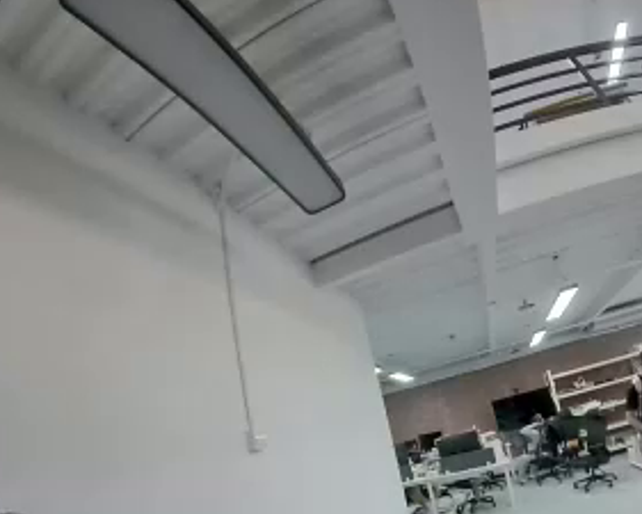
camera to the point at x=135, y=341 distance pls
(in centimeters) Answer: Approx. 102.3 cm
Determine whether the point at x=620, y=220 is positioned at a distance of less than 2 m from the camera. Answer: No
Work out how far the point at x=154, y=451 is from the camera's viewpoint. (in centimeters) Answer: Approx. 86.5 cm
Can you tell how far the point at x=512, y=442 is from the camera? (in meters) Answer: Approx. 4.746 m
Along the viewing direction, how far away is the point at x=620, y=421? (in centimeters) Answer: Approx. 410.4 cm
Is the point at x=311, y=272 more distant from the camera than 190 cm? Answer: Yes
